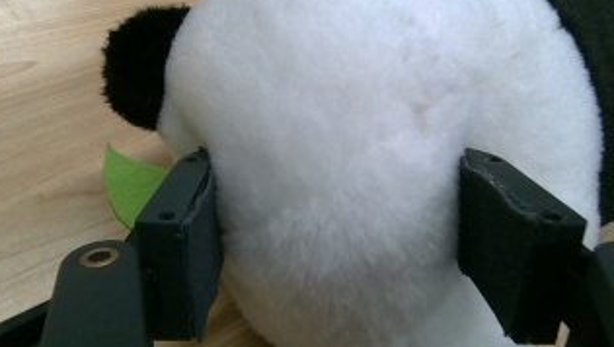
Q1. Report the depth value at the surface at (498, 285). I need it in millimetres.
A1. 80

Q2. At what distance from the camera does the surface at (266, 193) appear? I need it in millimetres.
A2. 90

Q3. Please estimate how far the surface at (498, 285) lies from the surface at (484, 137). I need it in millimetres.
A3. 33

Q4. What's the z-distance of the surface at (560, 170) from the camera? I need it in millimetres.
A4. 99

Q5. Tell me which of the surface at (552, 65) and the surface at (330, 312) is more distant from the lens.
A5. surface at (552, 65)

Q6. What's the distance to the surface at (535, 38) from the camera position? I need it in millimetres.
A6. 112

